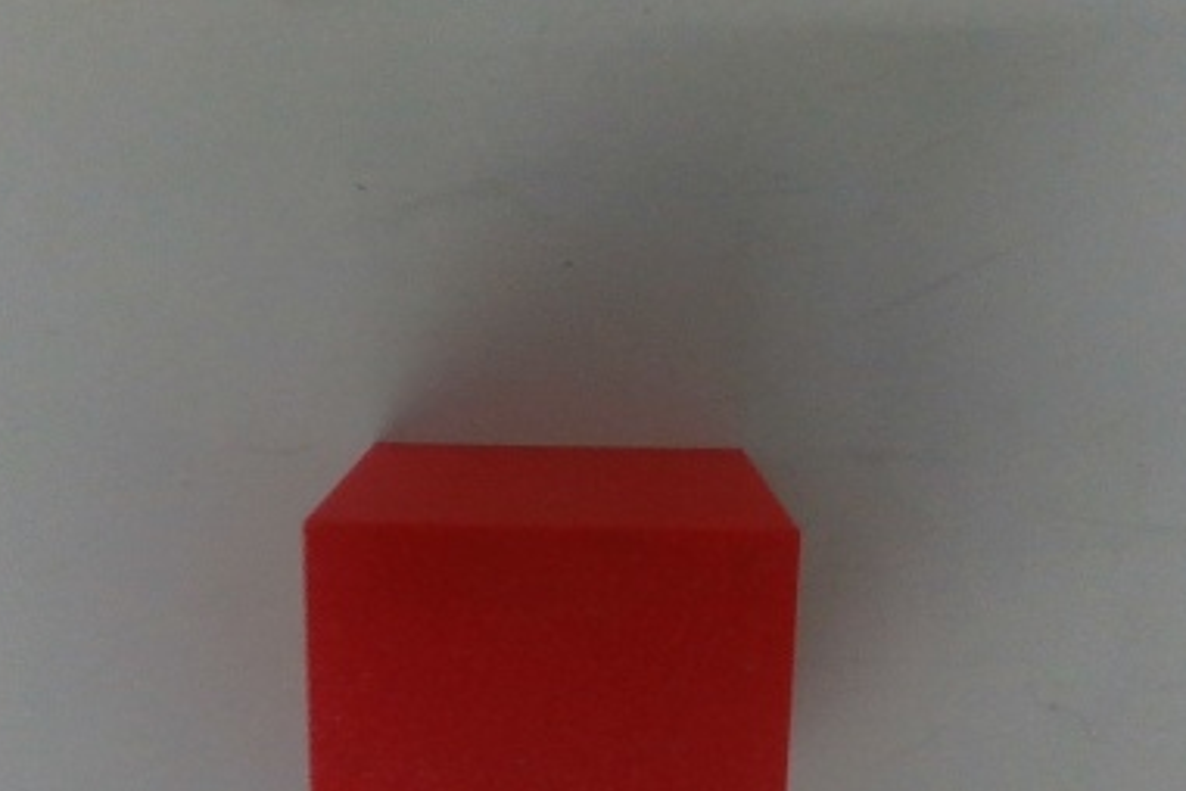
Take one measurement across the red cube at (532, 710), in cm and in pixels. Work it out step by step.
Real size: about 4.7 cm
Endpoints: (312, 707), (788, 715)
Size in the image = sqrt((788 - 312)^2 + (715 - 707)^2) = 476 px
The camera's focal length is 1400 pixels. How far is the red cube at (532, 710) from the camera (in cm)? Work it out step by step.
Depth = focal length * real size / size in the image = 1400 * 4.7 / 476 = 13.8 cm
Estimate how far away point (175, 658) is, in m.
0.189
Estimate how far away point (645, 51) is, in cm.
17.2
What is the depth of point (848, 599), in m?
0.185
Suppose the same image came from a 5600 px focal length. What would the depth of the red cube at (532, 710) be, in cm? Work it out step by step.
Depth = focal length * real size / size in the image = 5600 * 4.7 / 476 = 55.3 cm
